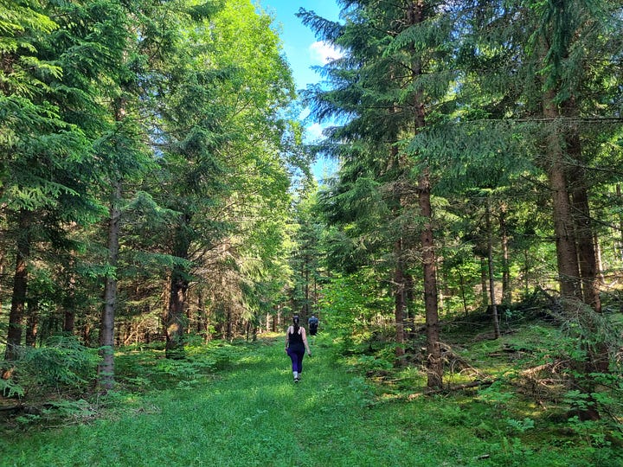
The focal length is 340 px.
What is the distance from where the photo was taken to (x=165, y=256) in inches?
360

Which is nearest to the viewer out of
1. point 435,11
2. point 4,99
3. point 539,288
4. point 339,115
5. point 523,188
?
point 4,99

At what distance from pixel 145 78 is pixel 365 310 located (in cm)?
972

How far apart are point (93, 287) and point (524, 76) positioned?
12028 mm

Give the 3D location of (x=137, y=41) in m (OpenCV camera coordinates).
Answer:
(-4.68, -5.17, 9.05)

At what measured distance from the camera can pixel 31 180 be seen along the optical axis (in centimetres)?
526

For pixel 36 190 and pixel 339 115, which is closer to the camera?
pixel 36 190

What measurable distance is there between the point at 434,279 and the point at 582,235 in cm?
291

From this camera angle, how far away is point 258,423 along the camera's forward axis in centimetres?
593

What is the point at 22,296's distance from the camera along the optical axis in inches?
301

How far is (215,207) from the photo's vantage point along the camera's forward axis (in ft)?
41.5

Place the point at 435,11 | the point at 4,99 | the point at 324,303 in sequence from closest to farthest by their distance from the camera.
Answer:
the point at 4,99, the point at 435,11, the point at 324,303

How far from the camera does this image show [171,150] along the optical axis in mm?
10000

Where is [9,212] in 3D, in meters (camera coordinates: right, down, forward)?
(-6.24, -0.44, 6.95)

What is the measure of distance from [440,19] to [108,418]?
9.95 m

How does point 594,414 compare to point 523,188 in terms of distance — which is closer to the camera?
point 594,414

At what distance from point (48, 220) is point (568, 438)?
9.67 m

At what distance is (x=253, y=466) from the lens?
4324 mm

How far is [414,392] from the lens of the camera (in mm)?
7328

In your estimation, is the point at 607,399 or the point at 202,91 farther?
the point at 202,91

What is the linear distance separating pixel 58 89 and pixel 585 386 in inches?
368

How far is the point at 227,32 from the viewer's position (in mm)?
13586

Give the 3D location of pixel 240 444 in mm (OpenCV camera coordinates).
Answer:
(-1061, 3132, 5008)
